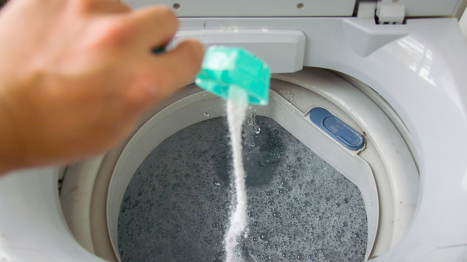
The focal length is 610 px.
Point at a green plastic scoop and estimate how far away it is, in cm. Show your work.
Location: (234, 73)
Endpoints: (202, 63), (269, 85)
Span in the image = √((269 - 202)² + (85 - 63)²) = 71 px
True span ≈ 5.8 cm
Distance from the camera = focal length · true span / span in the image = 610 · 5.8 / 71 = 49.8 cm
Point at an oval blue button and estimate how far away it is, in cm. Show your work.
Location: (336, 128)
Endpoints: (311, 110), (363, 146)
Span in the image = √((363 - 311)² + (146 - 110)²) = 63 px
True span ≈ 7.6 cm
Distance from the camera = focal length · true span / span in the image = 610 · 7.6 / 63 = 73.6 cm
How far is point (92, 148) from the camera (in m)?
0.387
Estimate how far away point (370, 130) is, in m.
0.699
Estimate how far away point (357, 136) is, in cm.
72.0
